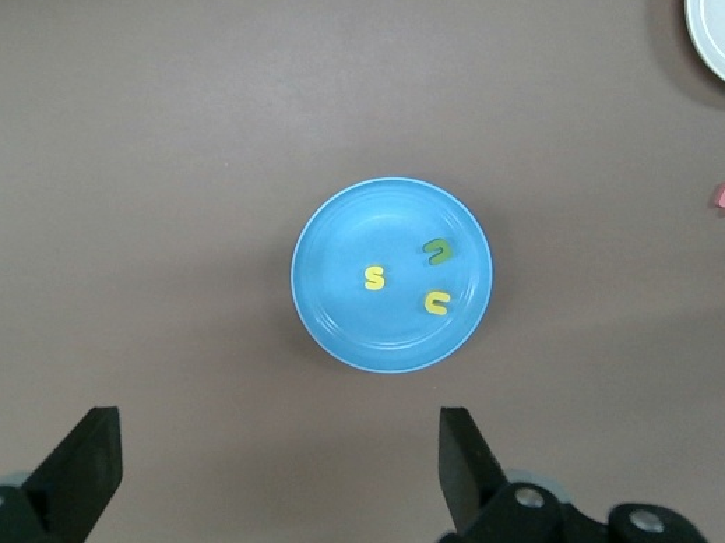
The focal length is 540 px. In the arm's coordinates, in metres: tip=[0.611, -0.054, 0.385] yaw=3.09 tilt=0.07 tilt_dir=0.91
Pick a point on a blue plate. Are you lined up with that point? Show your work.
Blue plate: at (390, 274)
Going straight down, the gripper lands at: (321, 220)
Offset right in the image ≈ 0.069 m
Offset up in the image ≈ -0.058 m
Image right, in the arm's axes = (cos(yaw), sin(yaw)) = (cos(3.09), sin(3.09)) = (-0.999, 0.052)
Image up, in the arm's axes = (-sin(yaw), cos(yaw)) = (-0.052, -0.999)
Move = offset right · image right + offset up · image up = 0.069 · (-0.999, 0.052) + (-0.058) · (-0.052, -0.999) = (-0.066, 0.062) m
Goal = tip + move = (0.611, -0.054) + (-0.066, 0.062) = (0.545, 0.008) m
Length of the move = √((-0.066)² + 0.062²) = 0.091 m
Lined up (within 0.02 m)? 0.091 ≥ 0.02, so no
